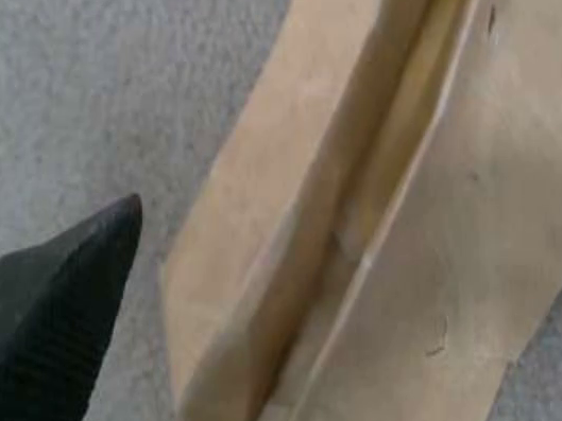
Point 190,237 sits 17.0 cm from the camera.
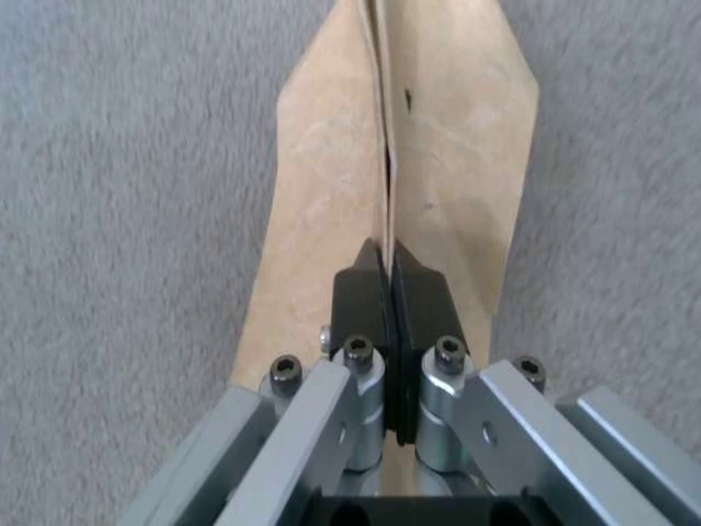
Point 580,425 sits 7.6 cm from the camera.
